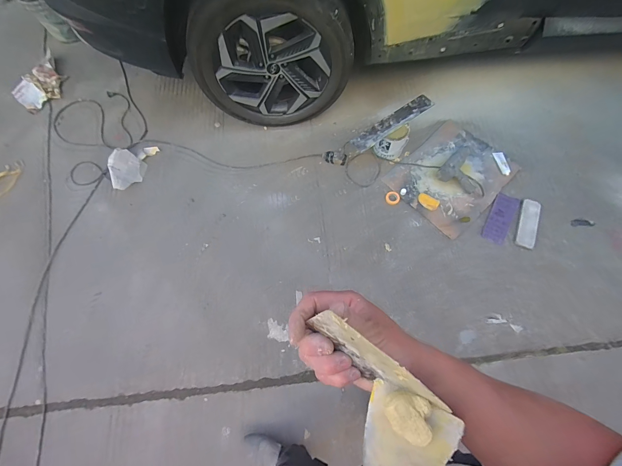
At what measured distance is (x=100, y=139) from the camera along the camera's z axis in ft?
5.30

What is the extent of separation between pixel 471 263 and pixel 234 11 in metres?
1.40

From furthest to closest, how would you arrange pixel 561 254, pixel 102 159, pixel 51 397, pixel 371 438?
1. pixel 102 159
2. pixel 561 254
3. pixel 51 397
4. pixel 371 438

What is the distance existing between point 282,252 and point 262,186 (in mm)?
376

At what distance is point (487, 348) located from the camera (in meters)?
1.20

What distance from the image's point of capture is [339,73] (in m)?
1.35

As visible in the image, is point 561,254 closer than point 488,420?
No

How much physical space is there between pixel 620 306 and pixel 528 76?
118.0 cm

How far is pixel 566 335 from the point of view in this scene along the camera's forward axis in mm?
1262

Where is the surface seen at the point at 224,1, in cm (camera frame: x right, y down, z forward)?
(-30.8, -82.6, 106.3)

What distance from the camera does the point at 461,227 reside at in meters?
1.39

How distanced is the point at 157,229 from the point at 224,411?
85.0 cm

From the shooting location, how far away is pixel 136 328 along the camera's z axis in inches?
50.25

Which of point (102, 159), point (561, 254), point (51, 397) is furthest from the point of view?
point (102, 159)

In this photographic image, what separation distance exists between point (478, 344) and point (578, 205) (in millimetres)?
877

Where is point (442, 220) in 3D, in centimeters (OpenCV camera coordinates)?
(62.4, -6.0, 140.8)

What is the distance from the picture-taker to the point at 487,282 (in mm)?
1301

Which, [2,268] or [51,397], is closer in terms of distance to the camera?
[51,397]

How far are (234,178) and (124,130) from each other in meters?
0.70

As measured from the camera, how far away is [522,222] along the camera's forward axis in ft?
4.54

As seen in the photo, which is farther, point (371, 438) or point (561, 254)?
point (561, 254)

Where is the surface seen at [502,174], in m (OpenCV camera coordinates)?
(0.942, -0.289, 1.463)

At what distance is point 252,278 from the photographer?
1331mm
